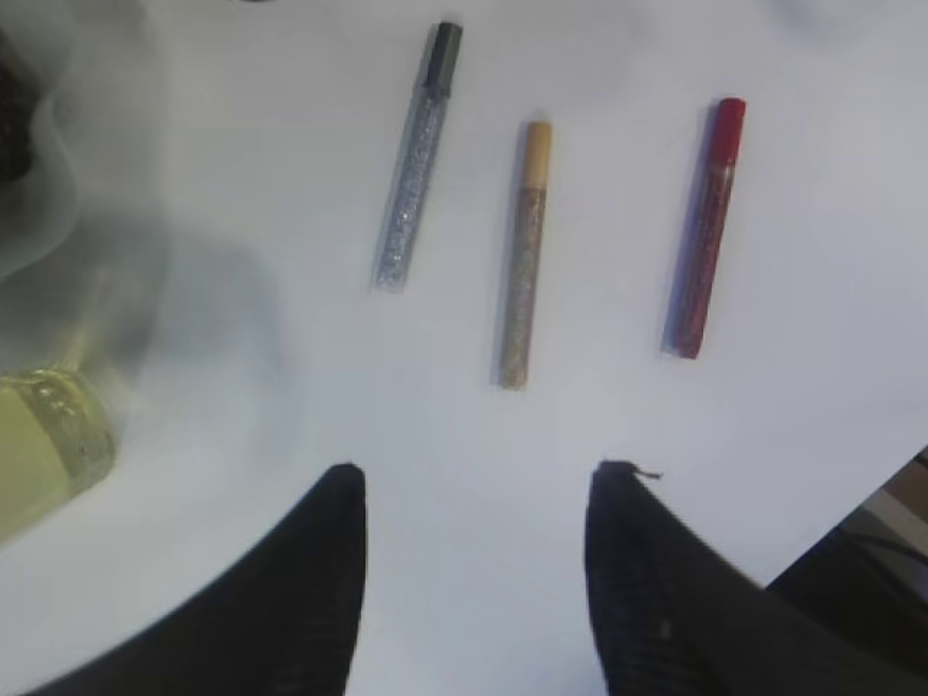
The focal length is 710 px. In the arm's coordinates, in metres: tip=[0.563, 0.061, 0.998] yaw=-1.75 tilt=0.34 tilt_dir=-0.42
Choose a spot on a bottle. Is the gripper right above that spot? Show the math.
Bottle: at (55, 438)
Going straight down, the gripper lands at: (430, 369)
Offset right in the picture ~ -0.151 m
Offset up in the picture ~ -0.022 m
Picture right, in the arm's axes = (cos(yaw), sin(yaw)) = (cos(-1.75), sin(-1.75)) = (-0.178, -0.984)
Picture up, in the arm's axes = (-sin(yaw), cos(yaw)) = (0.984, -0.178)
Move = offset right * picture right + offset up * picture up = -0.151 * (-0.178, -0.984) + (-0.022) * (0.984, -0.178) = (0.005, 0.152) m
Goal = tip + move = (0.563, 0.061) + (0.005, 0.152) = (0.568, 0.213) m
Length of the move = sqrt(0.005**2 + 0.152**2) = 0.152 m
Lined up (within 0.02 m)? 0.152 >= 0.02, so no
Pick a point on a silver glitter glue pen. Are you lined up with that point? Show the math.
Silver glitter glue pen: at (429, 100)
Going straight down, the gripper lands at: (430, 369)
Offset right in the picture ~ -0.002 m
Offset up in the picture ~ 0.129 m
Picture right, in the arm's axes = (cos(yaw), sin(yaw)) = (cos(-1.75), sin(-1.75)) = (-0.178, -0.984)
Picture up, in the arm's axes = (-sin(yaw), cos(yaw)) = (0.984, -0.178)
Move = offset right * picture right + offset up * picture up = -0.002 * (-0.178, -0.984) + 0.129 * (0.984, -0.178) = (0.127, -0.021) m
Goal = tip + move = (0.563, 0.061) + (0.127, -0.021) = (0.690, 0.040) m
Length of the move = sqrt(0.127**2 + (-0.021)**2) = 0.129 m
Lined up (within 0.02 m)? 0.129 >= 0.02, so no
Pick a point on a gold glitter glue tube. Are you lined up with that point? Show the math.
Gold glitter glue tube: at (529, 216)
Going straight down, the gripper lands at: (430, 369)
Offset right in the picture ~ 0.046 m
Offset up in the picture ~ 0.075 m
Picture right, in the arm's axes = (cos(yaw), sin(yaw)) = (cos(-1.75), sin(-1.75)) = (-0.178, -0.984)
Picture up, in the arm's axes = (-sin(yaw), cos(yaw)) = (0.984, -0.178)
Move = offset right * picture right + offset up * picture up = 0.046 * (-0.178, -0.984) + 0.075 * (0.984, -0.178) = (0.066, -0.059) m
Goal = tip + move = (0.563, 0.061) + (0.066, -0.059) = (0.629, 0.002) m
Length of the move = sqrt(0.066**2 + (-0.059)**2) = 0.089 m
Lined up (within 0.02 m)? 0.089 >= 0.02, so no
